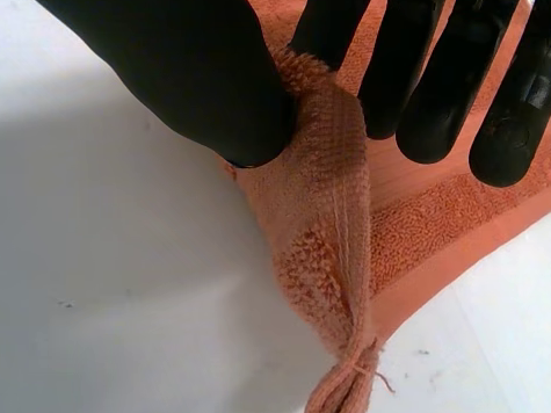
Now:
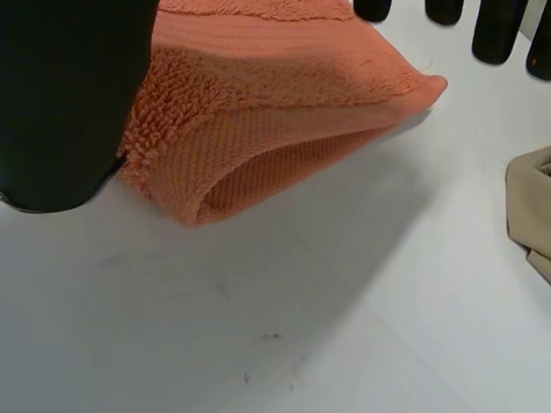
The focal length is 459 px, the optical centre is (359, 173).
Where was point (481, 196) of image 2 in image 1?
out of view
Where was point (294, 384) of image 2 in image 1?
[429, 389]
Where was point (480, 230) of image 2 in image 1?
out of view
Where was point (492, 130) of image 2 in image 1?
out of view
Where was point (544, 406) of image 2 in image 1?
out of view
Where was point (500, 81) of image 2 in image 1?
out of view
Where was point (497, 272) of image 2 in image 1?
out of view
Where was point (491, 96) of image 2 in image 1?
out of view
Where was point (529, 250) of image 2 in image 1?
out of view
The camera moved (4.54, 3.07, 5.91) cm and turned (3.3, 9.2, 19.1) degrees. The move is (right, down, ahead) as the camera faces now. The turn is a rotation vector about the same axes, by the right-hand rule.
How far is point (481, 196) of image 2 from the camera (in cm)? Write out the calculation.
Match in image 1: out of view, so can't triangulate
Estimated depth ≈ 24.6 cm
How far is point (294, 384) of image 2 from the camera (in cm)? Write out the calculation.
Match in image 1: (429, 389)
Lens distortion: small
Corrected for the turn = (429, 389) rotated by (-3.3, -9.2, -19.1) degrees = (428, 393)
Disparity in x = 428 − 294 = 134 px
Pixels from centre = 428 − 359 = 69 px
Depth = (focal length × move right − pixels from centre × move ahead) / disparity = (459 × 4.54 − 69 × 5.91) / 134 = (2083.86 − 407.79) / 134 = 1676.07 / 134 = 12.5 cm
